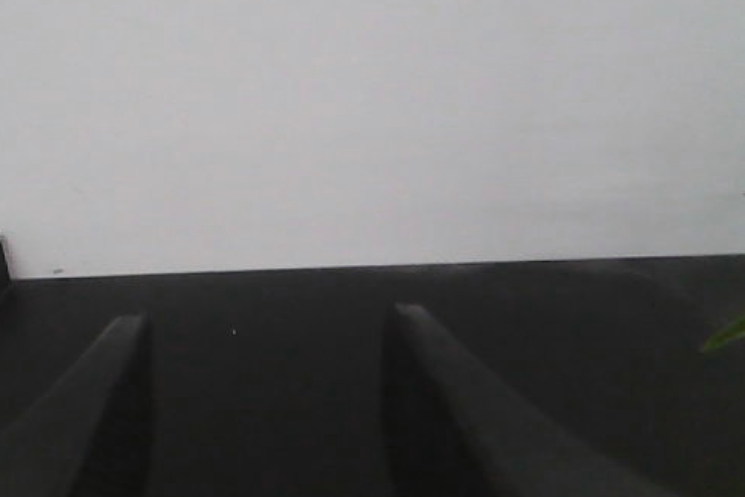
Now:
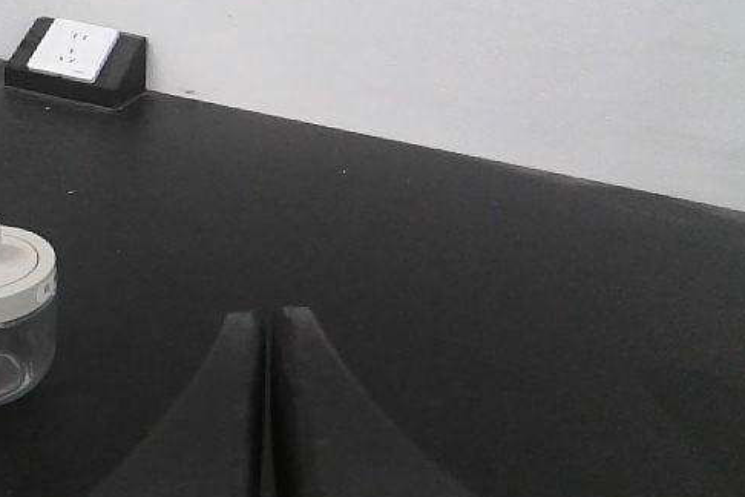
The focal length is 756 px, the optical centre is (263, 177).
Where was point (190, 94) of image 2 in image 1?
[60, 273]
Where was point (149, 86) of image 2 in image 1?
[14, 276]
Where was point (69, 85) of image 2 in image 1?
out of view
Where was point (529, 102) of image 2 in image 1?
[390, 205]
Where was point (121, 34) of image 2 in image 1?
out of view
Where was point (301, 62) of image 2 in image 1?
[163, 218]
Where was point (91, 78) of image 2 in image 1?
out of view
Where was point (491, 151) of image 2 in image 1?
[368, 257]
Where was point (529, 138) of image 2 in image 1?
[400, 238]
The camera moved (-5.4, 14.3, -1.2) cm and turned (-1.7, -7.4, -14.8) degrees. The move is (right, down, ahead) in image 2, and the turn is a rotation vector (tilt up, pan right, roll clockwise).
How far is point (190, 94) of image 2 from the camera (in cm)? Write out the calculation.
Match in image 1: (60, 273)
Lens distortion: small
Corrected for the turn = (60, 273) rotated by (1.7, 7.4, 14.8) degrees = (147, 207)
Shift in y = 207 - 94 = 113 px
Pixels from centre = 207 - 177 = 30 px
Depth = (focal length * move down - pixels from centre * move ahead) / shift = (756 * 14.3 - 30 * (-1.2)) / 113 = (10810.8 - (-36)) / 113 = 10846.8 / 113 = 96.0 cm
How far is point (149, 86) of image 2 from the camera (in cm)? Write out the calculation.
Match in image 1: (14, 276)
Lens distortion: small
Corrected for the turn = (14, 276) rotated by (1.7, 7.4, 14.8) degrees = (104, 198)
Shift in y = 198 - 86 = 112 px
Pixels from centre = 198 - 177 = 21 px
Depth = (focal length * move down - pixels from centre * move ahead) / shift = (756 * 14.3 - 21 * (-1.2)) / 112 = (10810.8 - (-25.2)) / 112 = 10836 / 112 = 96.8 cm
